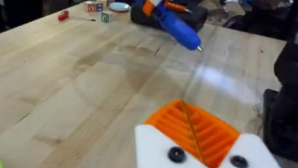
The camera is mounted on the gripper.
**Is point (199, 59) less than 0.33 m out from the lens? Answer yes or no.**
no

**Estimate the camera's range to point (262, 10).**
approximately 1.791 m

**I want to know how far point (67, 123) is from the camera.**
approximately 0.397 m

**Which one is deeper in the image, point (220, 69) or point (86, 30)?**
point (86, 30)

**between point (123, 132) and point (106, 6) which is further from camera**
point (106, 6)

